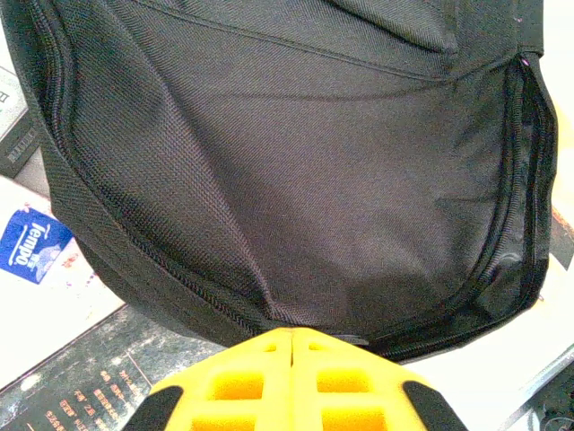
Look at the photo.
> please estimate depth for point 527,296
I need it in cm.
approx. 19.6 cm
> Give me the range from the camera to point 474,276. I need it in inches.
approx. 8.1 in
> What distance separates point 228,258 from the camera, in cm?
approx. 11.6 cm
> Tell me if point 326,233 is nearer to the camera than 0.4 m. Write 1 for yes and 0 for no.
1
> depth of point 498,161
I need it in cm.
approx. 23.6 cm
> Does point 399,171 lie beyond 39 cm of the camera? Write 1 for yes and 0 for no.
0
